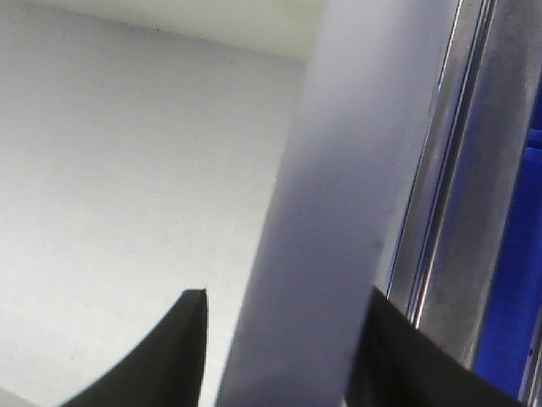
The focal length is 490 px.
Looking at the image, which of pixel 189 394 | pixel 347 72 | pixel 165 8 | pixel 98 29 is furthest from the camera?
pixel 98 29

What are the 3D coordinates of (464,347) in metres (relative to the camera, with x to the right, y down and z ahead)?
(0.106, 0.079, 0.274)

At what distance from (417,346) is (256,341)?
3.1 centimetres

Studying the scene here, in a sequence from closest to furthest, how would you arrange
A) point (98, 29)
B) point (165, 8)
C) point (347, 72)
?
point (347, 72) < point (165, 8) < point (98, 29)

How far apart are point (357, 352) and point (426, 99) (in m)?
0.06

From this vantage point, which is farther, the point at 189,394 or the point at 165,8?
the point at 165,8

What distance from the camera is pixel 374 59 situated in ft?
0.25

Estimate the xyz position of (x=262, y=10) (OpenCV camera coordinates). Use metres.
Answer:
(-0.004, -0.080, 0.203)

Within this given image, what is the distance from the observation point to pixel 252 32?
0.811 ft

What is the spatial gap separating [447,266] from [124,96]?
217mm

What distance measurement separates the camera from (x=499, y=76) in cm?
27.3

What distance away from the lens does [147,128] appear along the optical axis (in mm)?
307

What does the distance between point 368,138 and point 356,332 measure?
0.106ft

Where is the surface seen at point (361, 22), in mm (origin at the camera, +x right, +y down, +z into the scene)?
(14, -28, 75)

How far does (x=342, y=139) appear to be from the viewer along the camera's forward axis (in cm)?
7.7

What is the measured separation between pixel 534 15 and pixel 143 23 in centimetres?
22.6

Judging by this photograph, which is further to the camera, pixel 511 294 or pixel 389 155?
pixel 511 294

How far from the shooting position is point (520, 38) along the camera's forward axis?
0.891 feet

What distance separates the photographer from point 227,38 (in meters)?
0.28

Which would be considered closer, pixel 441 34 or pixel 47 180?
pixel 441 34

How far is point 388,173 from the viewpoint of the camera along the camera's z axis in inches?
2.97

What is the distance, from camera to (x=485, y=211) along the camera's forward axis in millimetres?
263
